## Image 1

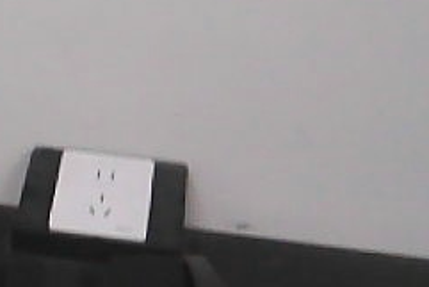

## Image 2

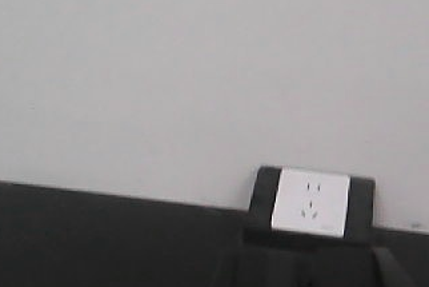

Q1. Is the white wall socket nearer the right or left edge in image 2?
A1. right

